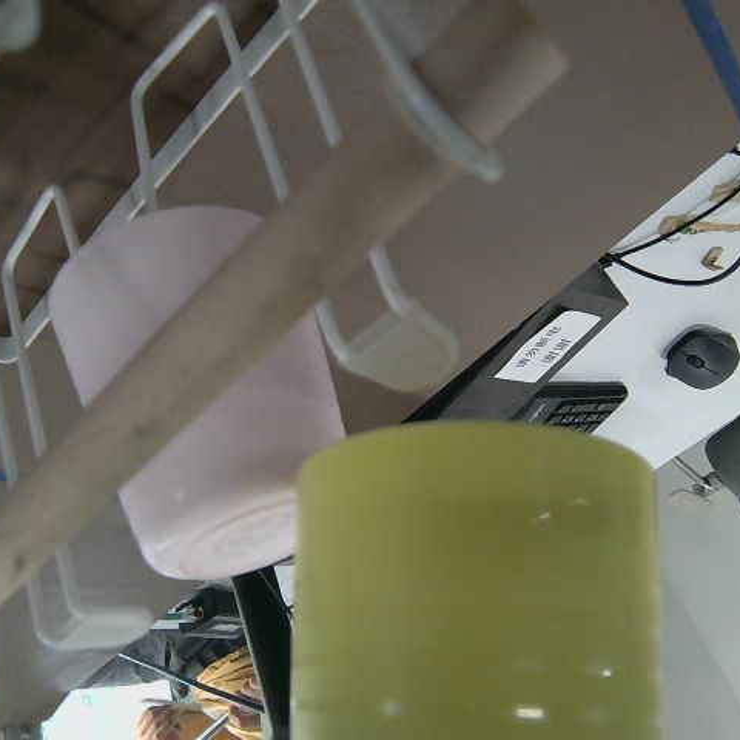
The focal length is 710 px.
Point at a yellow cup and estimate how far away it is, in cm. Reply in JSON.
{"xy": [478, 597], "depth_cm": 11.0}
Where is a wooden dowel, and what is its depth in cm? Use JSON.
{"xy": [487, 68], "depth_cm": 8.1}
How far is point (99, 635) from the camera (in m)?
0.207
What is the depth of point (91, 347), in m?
0.184
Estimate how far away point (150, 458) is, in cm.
11.5
